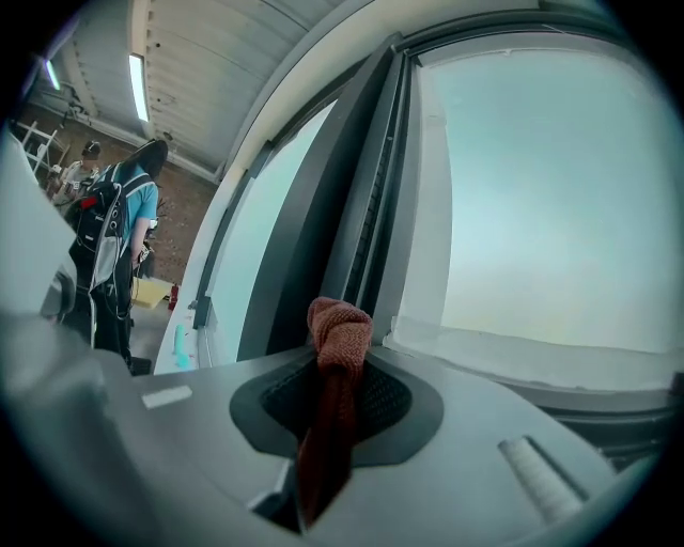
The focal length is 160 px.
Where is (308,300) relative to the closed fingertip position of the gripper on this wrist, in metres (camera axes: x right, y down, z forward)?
(-0.024, -0.024, 0.035)

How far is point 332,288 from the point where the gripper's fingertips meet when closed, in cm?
4.3

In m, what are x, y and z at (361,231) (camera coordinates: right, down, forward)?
(0.017, -0.032, 0.138)

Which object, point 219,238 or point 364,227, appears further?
point 219,238

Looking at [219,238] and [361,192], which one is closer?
[361,192]

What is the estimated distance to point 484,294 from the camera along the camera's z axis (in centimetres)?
12.2

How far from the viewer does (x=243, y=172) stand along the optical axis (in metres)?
2.210

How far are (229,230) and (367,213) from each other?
1816 millimetres

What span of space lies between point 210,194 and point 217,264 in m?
2.217

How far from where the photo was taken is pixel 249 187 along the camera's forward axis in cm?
154.1

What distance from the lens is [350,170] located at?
0.539 feet

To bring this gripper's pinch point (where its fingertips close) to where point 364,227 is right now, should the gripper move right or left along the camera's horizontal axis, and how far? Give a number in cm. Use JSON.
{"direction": "right", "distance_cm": 2.7}

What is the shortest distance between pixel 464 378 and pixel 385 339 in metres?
0.083

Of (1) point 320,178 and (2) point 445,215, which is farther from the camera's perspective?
(2) point 445,215

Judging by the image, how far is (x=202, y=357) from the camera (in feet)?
2.751

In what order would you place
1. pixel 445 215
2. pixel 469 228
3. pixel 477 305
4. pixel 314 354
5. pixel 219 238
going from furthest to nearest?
pixel 219 238
pixel 445 215
pixel 469 228
pixel 477 305
pixel 314 354

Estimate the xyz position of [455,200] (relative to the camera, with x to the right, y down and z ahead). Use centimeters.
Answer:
(13.6, -8.1, 16.2)

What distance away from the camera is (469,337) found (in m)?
0.120

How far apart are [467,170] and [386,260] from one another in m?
0.169

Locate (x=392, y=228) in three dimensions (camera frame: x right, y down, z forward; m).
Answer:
(0.049, -0.039, 0.151)

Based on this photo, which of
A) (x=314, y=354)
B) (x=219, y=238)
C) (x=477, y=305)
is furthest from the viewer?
(x=219, y=238)

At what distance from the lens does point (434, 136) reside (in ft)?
0.654

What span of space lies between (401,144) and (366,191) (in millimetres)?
105

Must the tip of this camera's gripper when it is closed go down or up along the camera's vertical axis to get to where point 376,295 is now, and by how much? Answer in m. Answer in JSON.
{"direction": "up", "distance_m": 0.029}

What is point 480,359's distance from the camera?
0.352 ft

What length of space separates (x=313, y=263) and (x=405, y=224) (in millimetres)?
109

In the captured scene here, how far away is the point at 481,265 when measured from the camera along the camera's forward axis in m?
0.131
